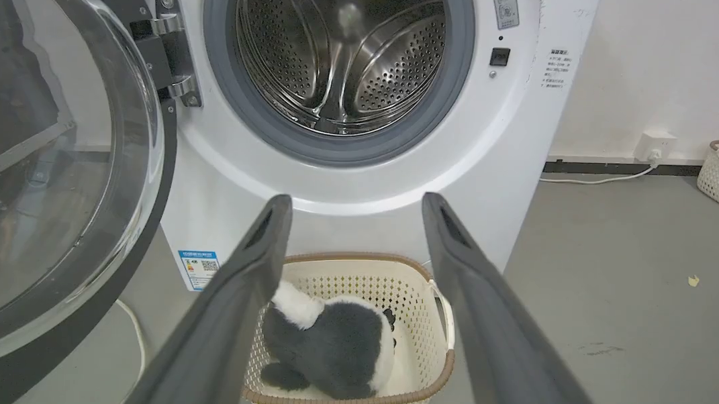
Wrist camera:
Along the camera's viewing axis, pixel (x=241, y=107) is 45.2 cm out.
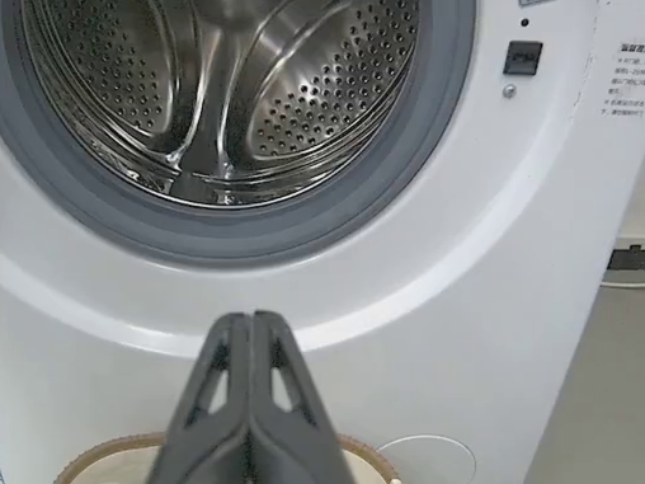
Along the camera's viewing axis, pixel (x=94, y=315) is 50.4 cm out.
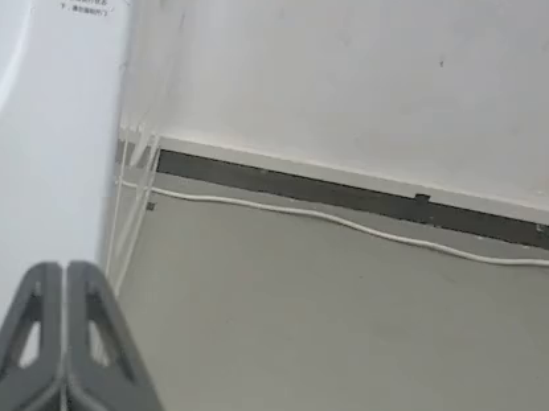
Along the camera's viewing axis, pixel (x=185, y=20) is 94.5 cm out.
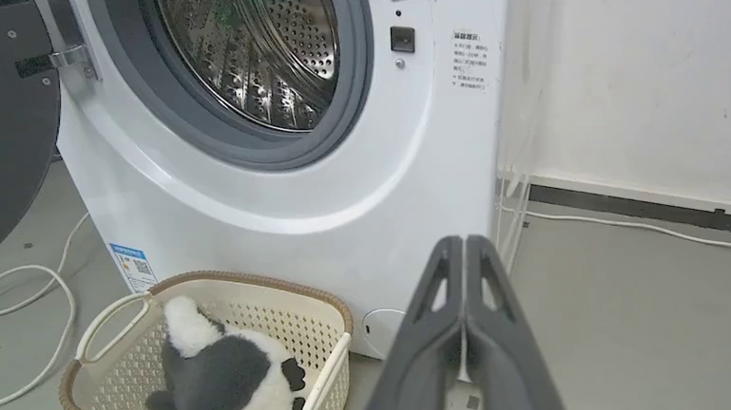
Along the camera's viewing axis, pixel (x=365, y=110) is 49.2 cm out.
